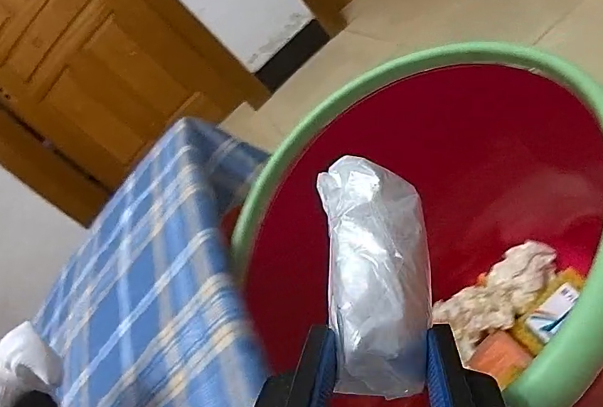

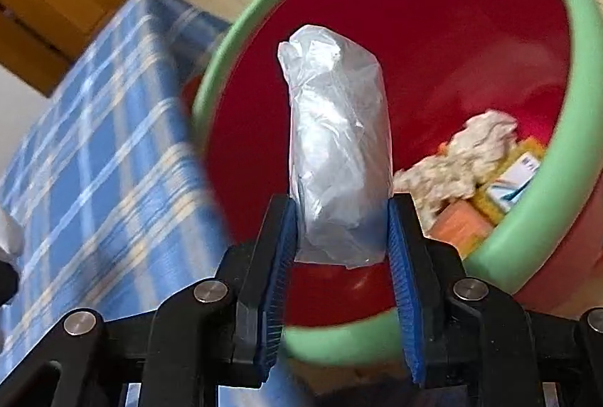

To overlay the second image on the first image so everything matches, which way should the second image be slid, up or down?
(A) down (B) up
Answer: (A)
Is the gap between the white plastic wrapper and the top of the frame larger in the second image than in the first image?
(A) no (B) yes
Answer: (A)
